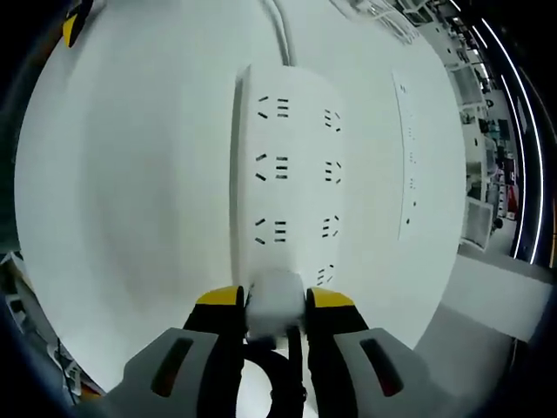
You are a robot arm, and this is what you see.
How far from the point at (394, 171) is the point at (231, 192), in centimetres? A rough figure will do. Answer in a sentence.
Between the point at (231, 192) and the point at (394, 171), the distance is 23 cm.
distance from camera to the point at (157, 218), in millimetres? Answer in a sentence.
The point at (157, 218) appears at a camera distance of 128 mm.
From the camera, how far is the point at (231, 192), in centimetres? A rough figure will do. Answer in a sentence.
The point at (231, 192) sits 15 cm from the camera.
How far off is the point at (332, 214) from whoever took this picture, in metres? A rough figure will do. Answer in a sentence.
The point at (332, 214) has a depth from the camera of 0.15 m.
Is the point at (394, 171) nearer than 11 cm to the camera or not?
No
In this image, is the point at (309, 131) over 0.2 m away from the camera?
No
